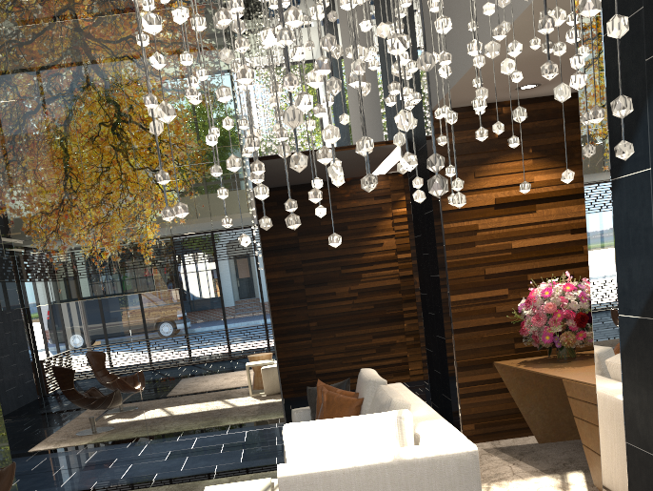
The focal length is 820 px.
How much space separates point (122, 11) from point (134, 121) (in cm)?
86

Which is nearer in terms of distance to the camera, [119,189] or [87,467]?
[119,189]

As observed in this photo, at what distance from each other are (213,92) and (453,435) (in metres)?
4.16

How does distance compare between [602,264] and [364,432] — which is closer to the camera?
[602,264]

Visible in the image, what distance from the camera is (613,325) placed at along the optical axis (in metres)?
3.60

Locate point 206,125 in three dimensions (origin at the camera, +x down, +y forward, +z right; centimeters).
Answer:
(-99, 741, -103)

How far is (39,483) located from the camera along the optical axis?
298 inches

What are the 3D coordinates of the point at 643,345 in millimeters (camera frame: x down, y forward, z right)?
(398, 3302, 1276)

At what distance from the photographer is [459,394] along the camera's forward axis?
23.0ft

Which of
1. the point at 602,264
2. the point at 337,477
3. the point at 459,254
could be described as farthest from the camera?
the point at 459,254

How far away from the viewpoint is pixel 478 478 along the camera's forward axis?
403cm

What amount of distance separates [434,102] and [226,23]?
17.2ft

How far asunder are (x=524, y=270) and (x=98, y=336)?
416 centimetres

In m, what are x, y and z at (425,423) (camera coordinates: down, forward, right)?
(1.04, 4.77, 0.59)

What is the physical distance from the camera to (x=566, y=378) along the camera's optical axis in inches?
214

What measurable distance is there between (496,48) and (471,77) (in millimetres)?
3582

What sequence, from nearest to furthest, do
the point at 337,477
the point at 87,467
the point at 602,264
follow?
the point at 602,264
the point at 337,477
the point at 87,467

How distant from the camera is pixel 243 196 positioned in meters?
7.40

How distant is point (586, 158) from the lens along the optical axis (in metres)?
3.81

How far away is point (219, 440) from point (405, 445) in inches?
171

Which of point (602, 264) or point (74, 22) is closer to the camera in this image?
point (602, 264)

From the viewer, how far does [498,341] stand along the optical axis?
23.1 ft

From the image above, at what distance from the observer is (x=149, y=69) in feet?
24.3
